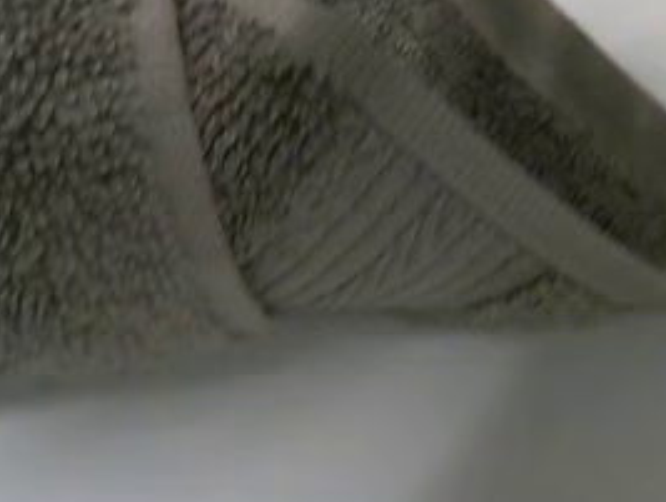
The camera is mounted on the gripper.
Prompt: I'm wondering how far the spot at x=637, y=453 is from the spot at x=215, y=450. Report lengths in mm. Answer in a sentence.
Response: As the crow flies, the spot at x=215, y=450 to the spot at x=637, y=453 is 64 millimetres.

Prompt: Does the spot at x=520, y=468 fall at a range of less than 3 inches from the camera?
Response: no

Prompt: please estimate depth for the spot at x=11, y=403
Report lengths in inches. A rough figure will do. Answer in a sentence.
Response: Relative to the camera, the spot at x=11, y=403 sits at a depth of 6 inches.

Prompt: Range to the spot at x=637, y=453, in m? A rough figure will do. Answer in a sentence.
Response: The spot at x=637, y=453 is at a depth of 0.15 metres.

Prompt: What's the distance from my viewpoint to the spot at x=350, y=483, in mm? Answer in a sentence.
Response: The camera sees the spot at x=350, y=483 at a depth of 147 millimetres.

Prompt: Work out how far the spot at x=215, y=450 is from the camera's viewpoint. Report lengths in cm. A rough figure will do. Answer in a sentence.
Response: The spot at x=215, y=450 appears at a camera distance of 15 centimetres.

